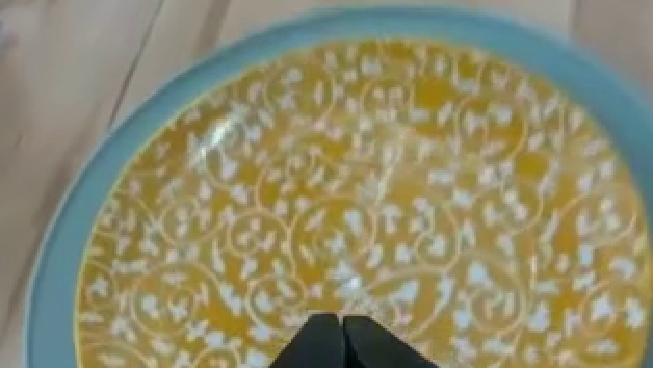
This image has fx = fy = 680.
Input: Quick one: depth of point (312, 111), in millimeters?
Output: 308 millimeters.
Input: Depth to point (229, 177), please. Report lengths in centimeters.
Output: 30 centimeters.
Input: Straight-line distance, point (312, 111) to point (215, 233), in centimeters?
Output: 7 centimeters.
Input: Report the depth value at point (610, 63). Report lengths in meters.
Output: 0.30 meters.
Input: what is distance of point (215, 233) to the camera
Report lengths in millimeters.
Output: 286 millimeters.
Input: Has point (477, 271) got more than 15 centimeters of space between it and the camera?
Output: Yes.
